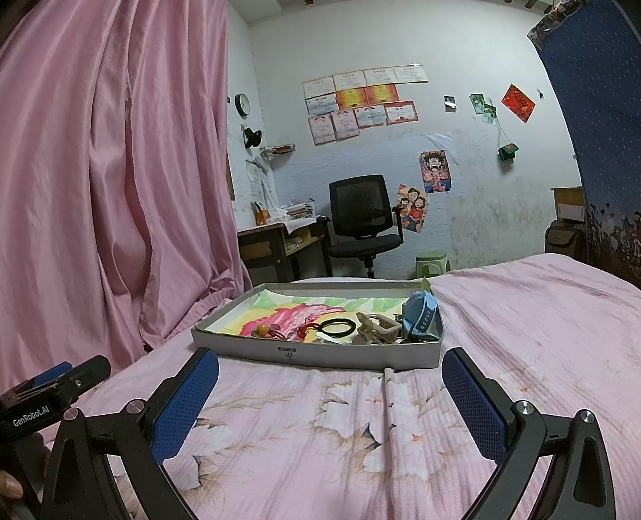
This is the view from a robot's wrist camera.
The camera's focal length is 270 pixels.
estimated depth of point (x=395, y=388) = 23cm
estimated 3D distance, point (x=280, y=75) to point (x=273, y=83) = 10cm
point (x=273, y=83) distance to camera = 217cm
